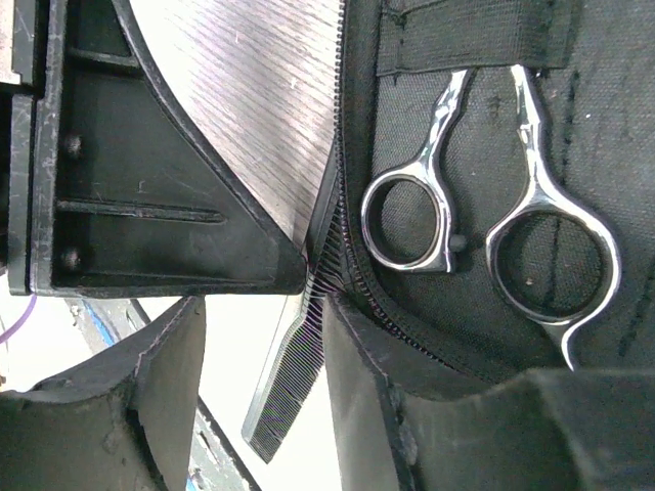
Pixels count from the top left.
(1) The scissors: nearer than 20 centimeters to the end effector's fingertips? (yes/no)
Solution: yes
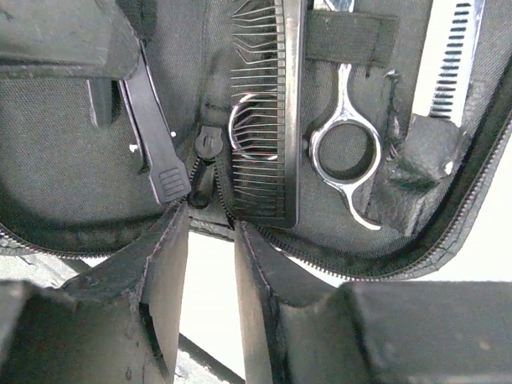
(2) The strap at (349, 37): nearer than 6.4 centimeters to the end effector's fingertips? (yes/no)
Solution: no
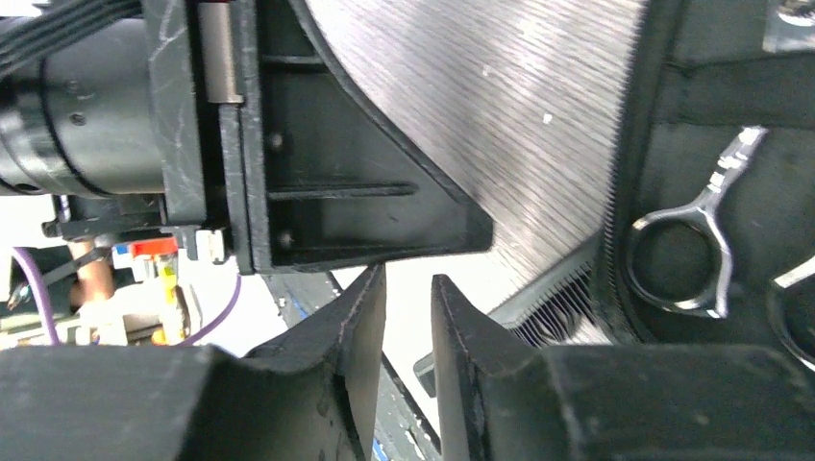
(3) The scissors at (694, 215): nearer than 4.4 centimeters to the end effector's fingertips? (yes/no)
Solution: no
